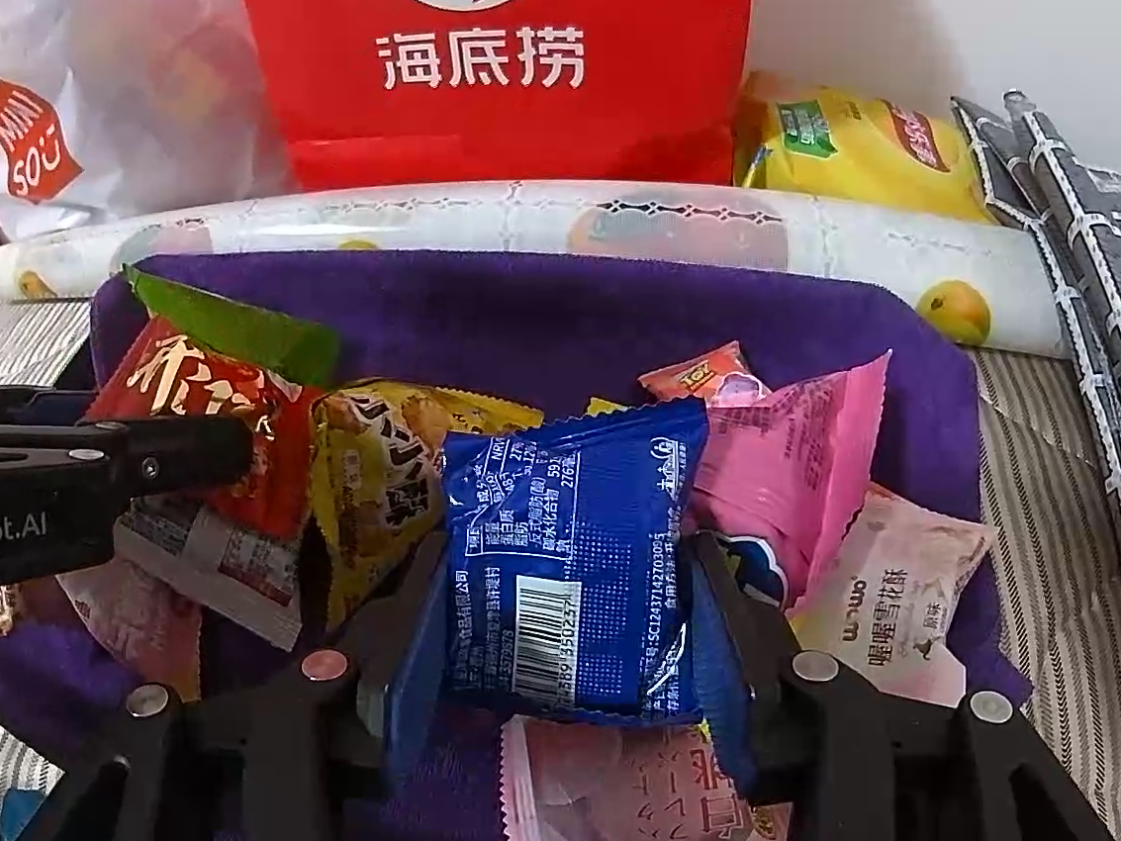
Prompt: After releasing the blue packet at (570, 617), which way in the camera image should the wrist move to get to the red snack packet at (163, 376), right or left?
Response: left

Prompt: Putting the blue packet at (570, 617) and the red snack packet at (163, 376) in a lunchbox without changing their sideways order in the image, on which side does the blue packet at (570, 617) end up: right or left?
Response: right

